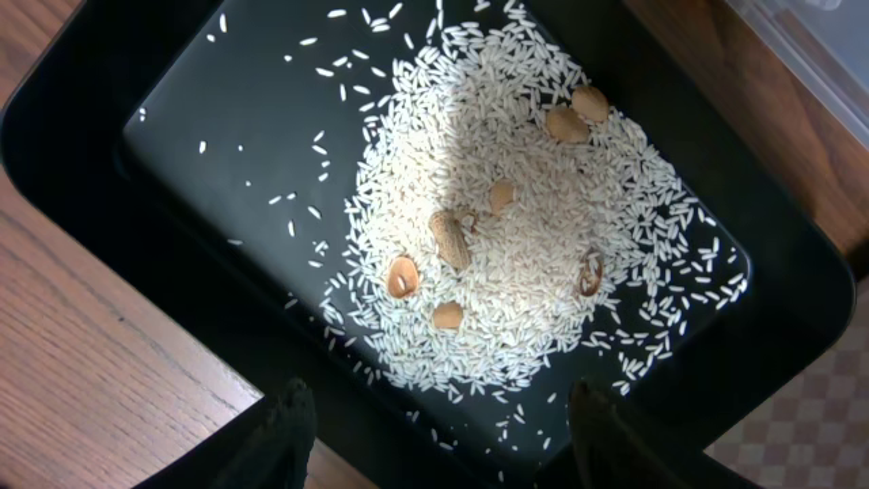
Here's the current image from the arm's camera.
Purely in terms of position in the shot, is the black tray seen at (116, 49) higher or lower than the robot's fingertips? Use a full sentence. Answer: The black tray seen at (116, 49) is higher in the shot.
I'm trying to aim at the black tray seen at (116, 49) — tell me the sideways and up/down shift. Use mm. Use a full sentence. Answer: Getting the TCP in line with the black tray seen at (116, 49) takes 114 mm to the left and 67 mm up.
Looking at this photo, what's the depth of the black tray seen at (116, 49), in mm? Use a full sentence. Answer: Seen from the camera, the black tray seen at (116, 49) lies at a depth of 155 mm.
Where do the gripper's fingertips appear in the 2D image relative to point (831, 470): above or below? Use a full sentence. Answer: In the 2D image, the gripper's fingertips are above point (831, 470).
